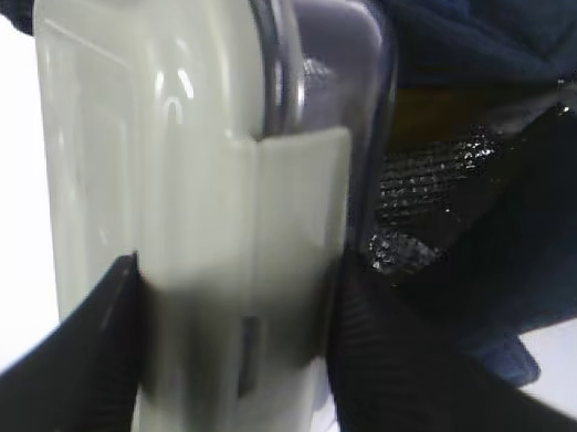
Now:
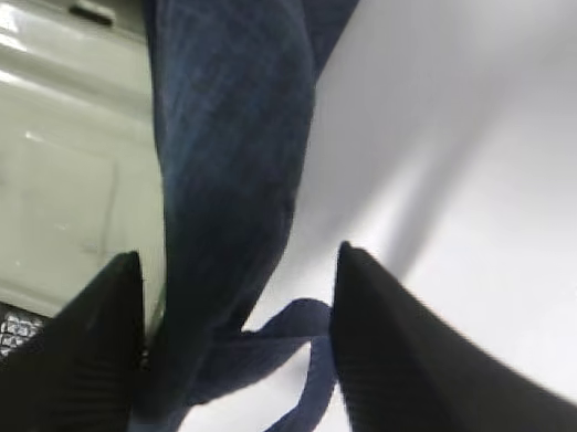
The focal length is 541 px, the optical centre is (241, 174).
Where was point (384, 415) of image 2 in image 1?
on the gripper
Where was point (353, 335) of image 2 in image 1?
on the gripper
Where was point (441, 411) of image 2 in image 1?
on the gripper
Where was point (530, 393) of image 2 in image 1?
on the gripper
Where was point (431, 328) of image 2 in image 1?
on the gripper
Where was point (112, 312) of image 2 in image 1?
on the gripper
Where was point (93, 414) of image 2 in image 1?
on the gripper
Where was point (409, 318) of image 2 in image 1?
on the gripper
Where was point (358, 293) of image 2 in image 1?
on the gripper
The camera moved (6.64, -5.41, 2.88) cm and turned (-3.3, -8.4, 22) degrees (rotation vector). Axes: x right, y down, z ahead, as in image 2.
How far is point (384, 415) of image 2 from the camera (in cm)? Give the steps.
Same point in image 1: it moves with the camera, so can't triangulate
Depth ≈ 8.9 cm
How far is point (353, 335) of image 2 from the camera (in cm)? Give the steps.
Same point in image 1: it moves with the camera, so can't triangulate
Depth ≈ 10.5 cm
